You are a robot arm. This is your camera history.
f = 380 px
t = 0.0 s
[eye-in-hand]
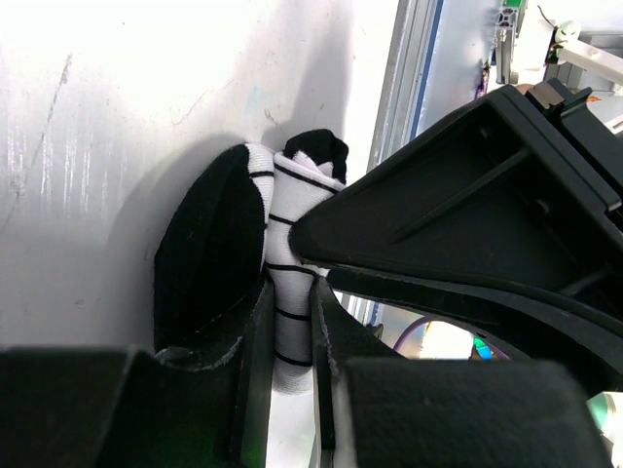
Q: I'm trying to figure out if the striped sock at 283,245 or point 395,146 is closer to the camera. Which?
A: the striped sock at 283,245
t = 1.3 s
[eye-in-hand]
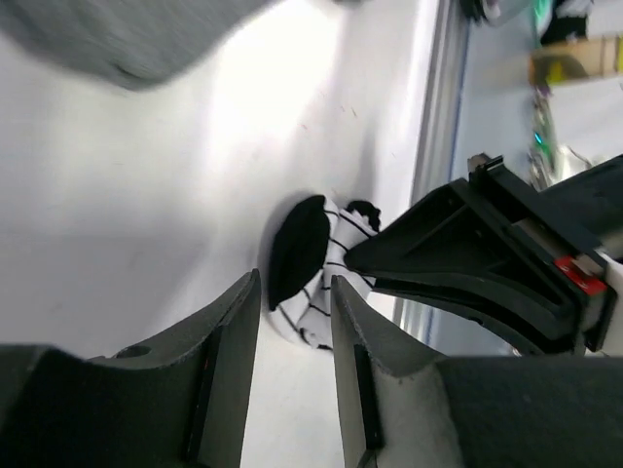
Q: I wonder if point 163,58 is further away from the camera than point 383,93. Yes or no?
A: no
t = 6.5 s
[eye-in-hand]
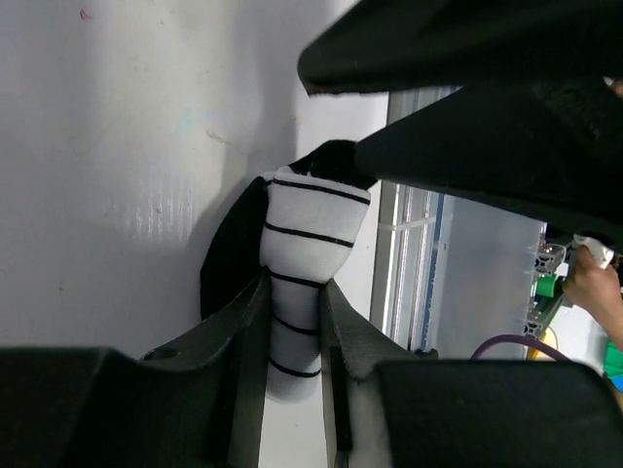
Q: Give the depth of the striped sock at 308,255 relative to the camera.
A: 0.130 meters
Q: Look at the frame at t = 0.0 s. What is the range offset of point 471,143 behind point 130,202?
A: 0.035 meters
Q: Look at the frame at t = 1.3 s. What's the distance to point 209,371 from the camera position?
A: 0.076 meters
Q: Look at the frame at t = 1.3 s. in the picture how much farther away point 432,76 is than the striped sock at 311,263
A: 0.156 meters
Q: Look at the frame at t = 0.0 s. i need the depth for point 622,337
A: 0.093 meters
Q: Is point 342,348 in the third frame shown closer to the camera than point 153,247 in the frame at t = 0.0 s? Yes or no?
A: yes
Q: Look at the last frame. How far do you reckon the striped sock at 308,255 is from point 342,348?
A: 0.055 meters
